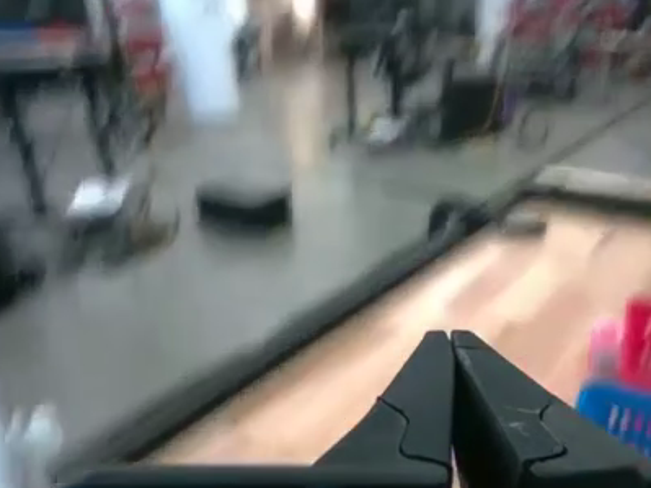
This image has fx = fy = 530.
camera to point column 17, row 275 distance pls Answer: 9.2 feet
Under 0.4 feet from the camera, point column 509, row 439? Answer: Yes
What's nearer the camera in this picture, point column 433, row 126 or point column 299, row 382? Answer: Point column 299, row 382
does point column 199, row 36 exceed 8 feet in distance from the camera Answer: Yes
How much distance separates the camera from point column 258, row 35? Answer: 16.6 feet
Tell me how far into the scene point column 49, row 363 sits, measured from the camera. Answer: 6.9 feet
